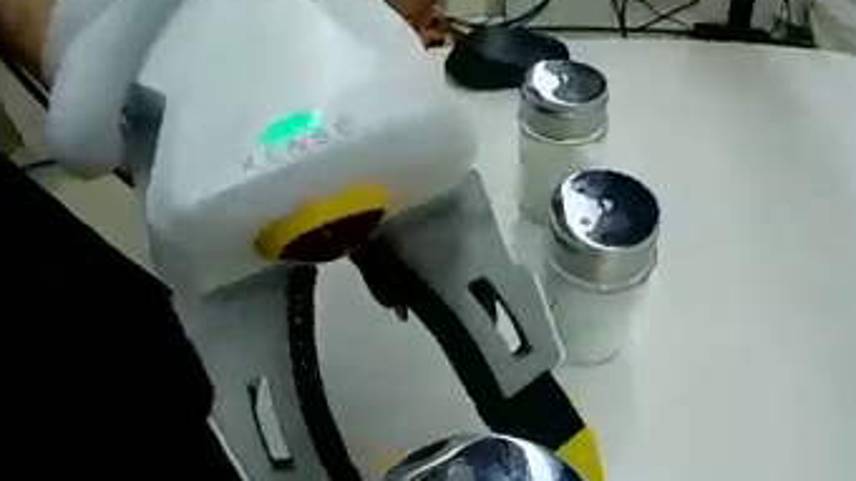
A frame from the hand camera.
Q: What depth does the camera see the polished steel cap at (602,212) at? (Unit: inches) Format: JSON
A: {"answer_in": 7.7}
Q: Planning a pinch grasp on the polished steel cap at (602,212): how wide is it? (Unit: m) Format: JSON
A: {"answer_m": 0.041}
